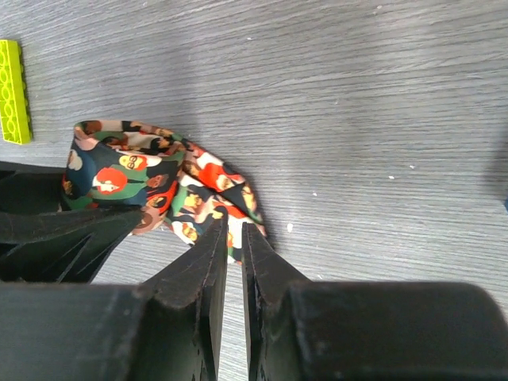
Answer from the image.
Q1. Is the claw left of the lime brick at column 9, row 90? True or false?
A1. false

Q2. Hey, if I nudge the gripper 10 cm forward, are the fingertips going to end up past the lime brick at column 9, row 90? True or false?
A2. false

